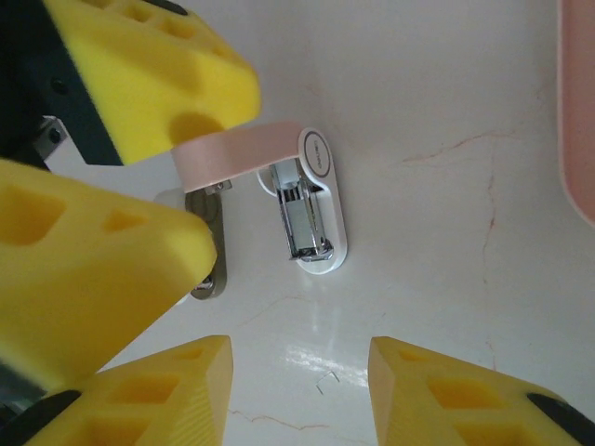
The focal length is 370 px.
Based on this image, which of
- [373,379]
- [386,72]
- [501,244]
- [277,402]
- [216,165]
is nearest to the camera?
[373,379]

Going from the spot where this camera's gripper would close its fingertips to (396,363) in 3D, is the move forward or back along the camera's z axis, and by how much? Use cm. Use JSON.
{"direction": "back", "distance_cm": 2.0}

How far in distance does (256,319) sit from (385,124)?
121mm

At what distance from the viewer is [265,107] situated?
19.9cm

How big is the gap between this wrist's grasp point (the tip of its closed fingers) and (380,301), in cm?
8.0

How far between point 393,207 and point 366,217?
0.044 ft

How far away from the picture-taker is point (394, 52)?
0.534 feet

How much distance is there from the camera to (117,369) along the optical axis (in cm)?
7.2

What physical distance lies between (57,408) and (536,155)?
160mm

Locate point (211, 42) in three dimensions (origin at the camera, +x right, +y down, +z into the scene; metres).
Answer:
(-0.026, -0.055, 0.111)

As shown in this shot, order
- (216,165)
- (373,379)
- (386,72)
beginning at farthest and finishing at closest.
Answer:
(386,72)
(216,165)
(373,379)

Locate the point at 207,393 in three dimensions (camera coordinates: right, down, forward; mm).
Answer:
(-17, 33, 71)

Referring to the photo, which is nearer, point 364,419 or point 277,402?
point 364,419

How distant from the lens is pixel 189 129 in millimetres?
122

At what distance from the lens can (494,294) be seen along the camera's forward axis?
0.142 metres

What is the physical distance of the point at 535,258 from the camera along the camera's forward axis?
0.443ft

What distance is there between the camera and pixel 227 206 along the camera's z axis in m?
0.212

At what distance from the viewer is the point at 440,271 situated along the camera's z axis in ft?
0.499

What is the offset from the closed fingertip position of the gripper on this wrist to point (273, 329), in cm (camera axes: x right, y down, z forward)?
(-1.3, 2.3, 10.1)

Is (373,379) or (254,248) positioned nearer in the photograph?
(373,379)

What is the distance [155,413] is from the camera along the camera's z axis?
58mm

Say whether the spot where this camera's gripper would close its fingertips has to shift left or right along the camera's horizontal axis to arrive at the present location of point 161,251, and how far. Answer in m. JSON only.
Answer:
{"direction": "left", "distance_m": 0.024}

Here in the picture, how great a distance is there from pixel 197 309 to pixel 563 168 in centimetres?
19.7

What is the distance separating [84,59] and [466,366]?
12.9 centimetres

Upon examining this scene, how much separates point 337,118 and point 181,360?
0.445ft

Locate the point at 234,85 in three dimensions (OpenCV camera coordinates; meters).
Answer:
(-0.018, -0.041, 0.110)

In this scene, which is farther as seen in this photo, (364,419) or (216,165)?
(364,419)
